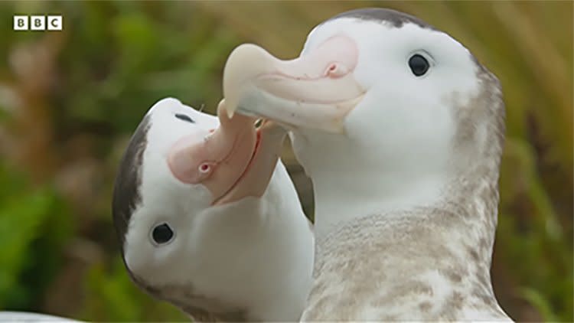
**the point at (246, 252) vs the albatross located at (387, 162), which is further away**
The point at (246, 252)

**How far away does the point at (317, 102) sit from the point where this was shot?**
1.35 m

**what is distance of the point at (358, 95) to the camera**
1.36 m

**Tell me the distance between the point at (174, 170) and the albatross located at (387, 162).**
0.24 m

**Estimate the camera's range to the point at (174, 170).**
1.51 m

